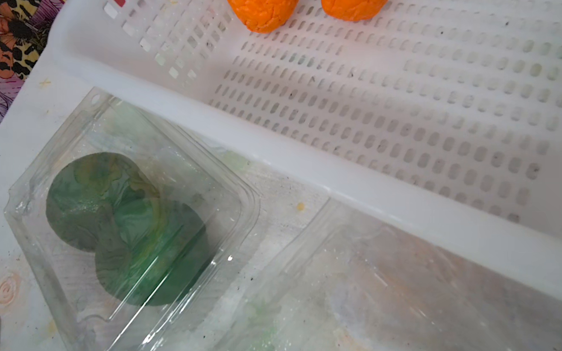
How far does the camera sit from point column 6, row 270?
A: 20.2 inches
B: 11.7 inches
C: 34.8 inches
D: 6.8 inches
B
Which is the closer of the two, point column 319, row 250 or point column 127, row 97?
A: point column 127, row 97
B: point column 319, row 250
A
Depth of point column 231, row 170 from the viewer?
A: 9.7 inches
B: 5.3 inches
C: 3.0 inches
A
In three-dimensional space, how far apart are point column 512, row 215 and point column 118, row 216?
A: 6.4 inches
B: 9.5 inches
B
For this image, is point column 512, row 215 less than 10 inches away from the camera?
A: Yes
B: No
A
